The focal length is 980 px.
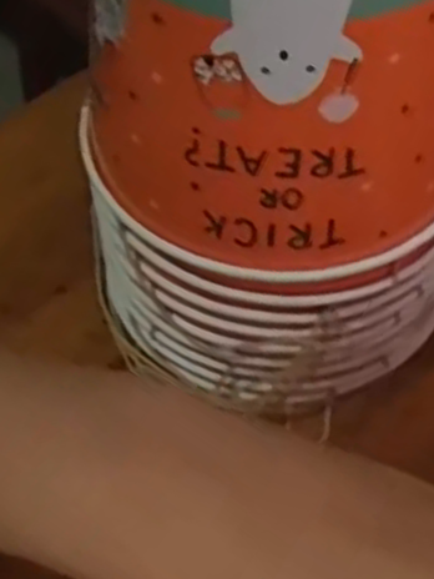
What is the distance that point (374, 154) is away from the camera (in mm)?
327

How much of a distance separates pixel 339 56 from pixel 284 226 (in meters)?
0.072

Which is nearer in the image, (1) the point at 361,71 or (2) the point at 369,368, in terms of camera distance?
(1) the point at 361,71

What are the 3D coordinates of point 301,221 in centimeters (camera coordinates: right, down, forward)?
(2.9, -2.4, 34.2)

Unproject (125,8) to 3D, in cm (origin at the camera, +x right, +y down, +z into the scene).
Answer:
(-2.9, -9.0, 30.7)

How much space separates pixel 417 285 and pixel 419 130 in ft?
0.275

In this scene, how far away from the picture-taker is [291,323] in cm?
38.4

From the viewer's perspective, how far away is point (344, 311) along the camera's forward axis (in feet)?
1.248

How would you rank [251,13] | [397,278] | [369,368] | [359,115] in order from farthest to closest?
1. [369,368]
2. [397,278]
3. [359,115]
4. [251,13]

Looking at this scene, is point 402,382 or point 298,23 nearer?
point 298,23

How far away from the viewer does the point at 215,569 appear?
0.692ft

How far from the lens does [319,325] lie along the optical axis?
1.256 feet

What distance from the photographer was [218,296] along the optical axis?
1.259 ft

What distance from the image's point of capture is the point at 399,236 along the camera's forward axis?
36.4 centimetres

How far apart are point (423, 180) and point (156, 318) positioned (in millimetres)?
129

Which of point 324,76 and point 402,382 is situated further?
point 402,382

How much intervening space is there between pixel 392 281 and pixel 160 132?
0.110 m

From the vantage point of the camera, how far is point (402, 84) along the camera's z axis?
1.017 feet

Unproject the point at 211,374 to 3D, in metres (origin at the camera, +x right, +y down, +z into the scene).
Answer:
(-0.003, 0.035, 0.419)

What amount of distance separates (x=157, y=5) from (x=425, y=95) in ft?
0.308

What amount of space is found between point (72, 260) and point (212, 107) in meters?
0.193

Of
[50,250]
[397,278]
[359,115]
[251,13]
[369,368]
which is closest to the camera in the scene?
[251,13]

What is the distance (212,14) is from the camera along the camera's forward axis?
28.5cm
